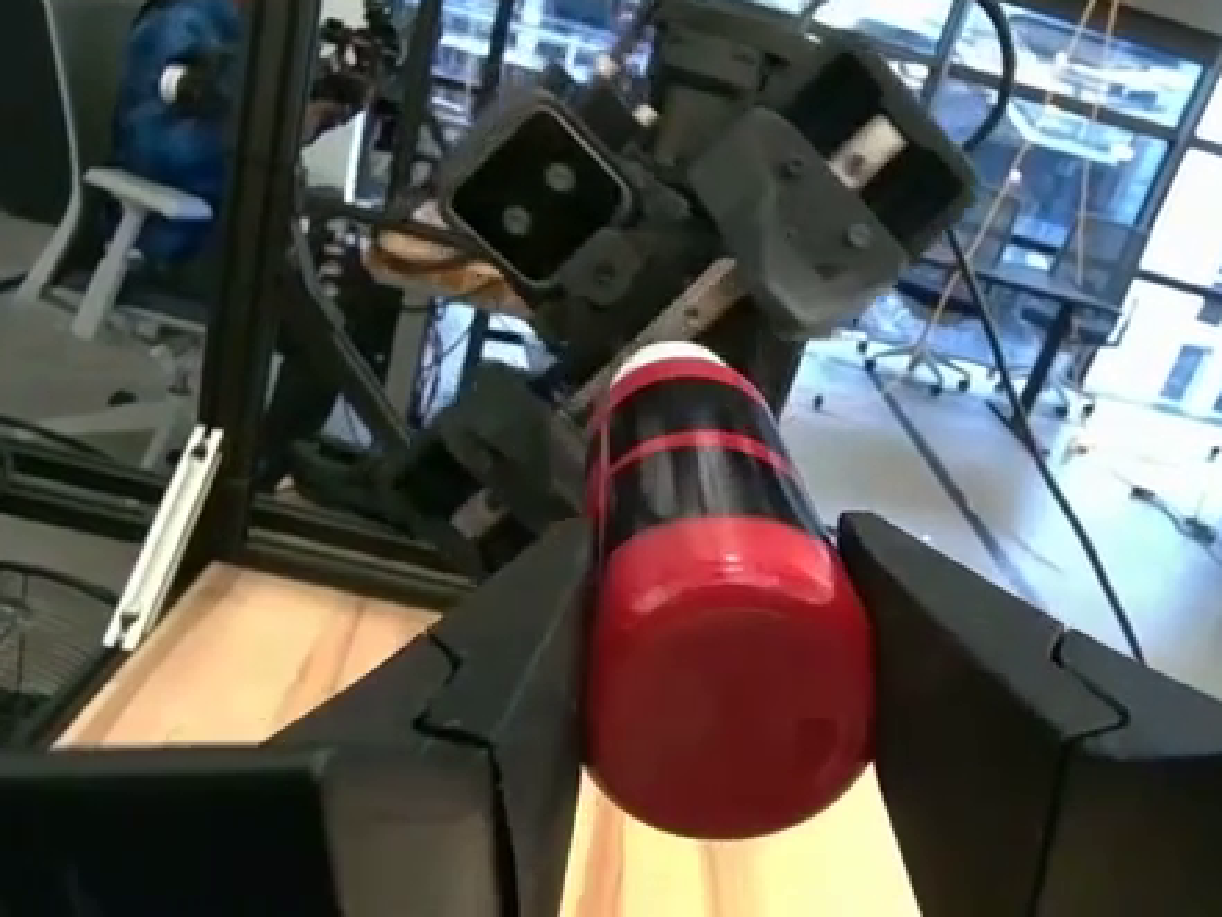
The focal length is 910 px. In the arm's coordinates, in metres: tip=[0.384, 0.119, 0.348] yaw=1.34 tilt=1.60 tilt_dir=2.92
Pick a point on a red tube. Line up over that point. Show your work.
Red tube: pixel (730, 696)
Going straight down, the gripper lands at: (737, 564)
Gap right in the picture: about -0.002 m
Gap up in the picture: about -0.023 m
Picture right, in the arm's axes = (cos(yaw), sin(yaw)) = (cos(1.34), sin(1.34)) = (0.229, 0.973)
Picture up, in the arm's axes = (-sin(yaw), cos(yaw)) = (-0.973, 0.229)
Move = gap right * picture right + gap up * picture up = -0.002 * (0.229, 0.973) + (-0.023) * (-0.973, 0.229) = (0.022, -0.007) m
Goal = tip + move = (0.384, 0.119) + (0.022, -0.007) = (0.406, 0.112) m
Length of the move = sqrt(0.022^2 + (-0.007)^2) = 0.023 m
Lined up already (within 0.02 m)? 0.023 >= 0.02, so no
